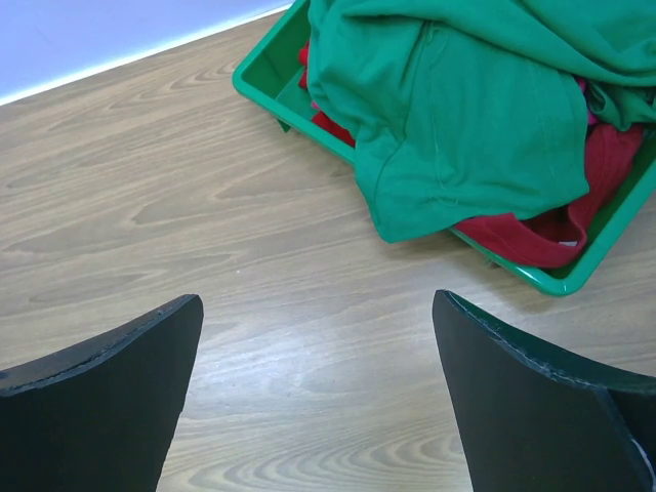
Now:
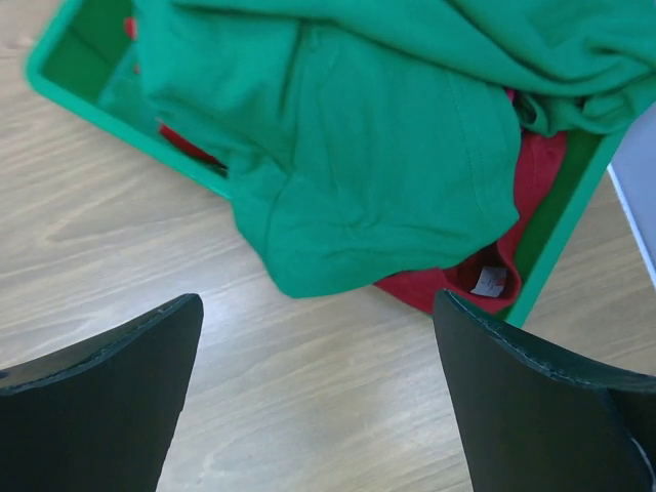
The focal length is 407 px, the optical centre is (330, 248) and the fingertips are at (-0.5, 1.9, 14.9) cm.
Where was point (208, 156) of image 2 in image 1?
[344, 132]
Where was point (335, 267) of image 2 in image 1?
[427, 211]
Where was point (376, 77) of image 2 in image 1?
[472, 62]
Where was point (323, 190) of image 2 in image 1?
[424, 156]
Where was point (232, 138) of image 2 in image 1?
[363, 112]
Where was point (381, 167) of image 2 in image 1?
[471, 131]
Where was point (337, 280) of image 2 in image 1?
[428, 222]
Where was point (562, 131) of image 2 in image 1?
[634, 124]
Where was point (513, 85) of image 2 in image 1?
[581, 74]
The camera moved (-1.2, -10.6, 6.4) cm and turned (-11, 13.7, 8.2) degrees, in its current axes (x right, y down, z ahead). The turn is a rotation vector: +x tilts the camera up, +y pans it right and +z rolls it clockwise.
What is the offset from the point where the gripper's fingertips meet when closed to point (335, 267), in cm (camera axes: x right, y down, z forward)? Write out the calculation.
Match in image 1: (427, 211)
Lens distortion: small
Without the rotation = (427, 211) rotated by (11, -13.7, -8.2) degrees = (318, 125)
Disparity in y = 125 − 267 = -142 px
Pixels from centre = 125 − 248 = -123 px
Depth = (focal length × move down − pixels from centre × move ahead) ÷ disparity = (407 × (-10.6) − (-123) × 6.4) ÷ (-142) = (-4314.2 − (-787.2)) ÷ (-142) = -3527 ÷ (-142) = 24.8 cm
Right of the camera = (x − centre x) × depth ÷ focal length = (335 − 330) × 24.8 ÷ 407 = 0.3 cm
Down from the camera = (y − centre y) × depth ÷ focal length = (267 − 248) × 24.8 ÷ 407 = 1.2 cm
From the fingertips = (right, down, depth) − fingertips = (0.3, 1.2, 24.8) − (-0.5, 1.9, 14.9) = (0.8, -0.7, 9.9) cm
Between the fingers? no
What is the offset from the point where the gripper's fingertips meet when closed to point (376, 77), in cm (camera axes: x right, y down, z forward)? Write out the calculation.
Match in image 1: (472, 62)
Lens distortion: small
Without the rotation = (472, 62) rotated by (11, -13.7, -8.2) degrees = (345, -44)
Disparity in y = -44 − 77 = -121 px
Pixels from centre = -44 − 248 = -292 px
Depth = (focal length × move down − pixels from centre × move ahead) ÷ disparity = (407 × (-10.6) − (-292) × 6.4) ÷ (-121) = (-4314.2 − (-1868.8)) ÷ (-121) = -2445.4 ÷ (-121) = 20.2 cm
Right of the camera = (x − centre x) × depth ÷ focal length = (376 − 330) × 20.2 ÷ 407 = 2.3 cm
Down from the camera = (y − centre y) × depth ÷ focal length = (77 − 248) × 20.2 ÷ 407 = -8.5 cm
From the fingertips = (right, down, depth) − fingertips = (2.3, -8.5, 20.2) − (-0.5, 1.9, 14.9) = (2.8, -10.4, 5.3) cm
Between the fingers? no
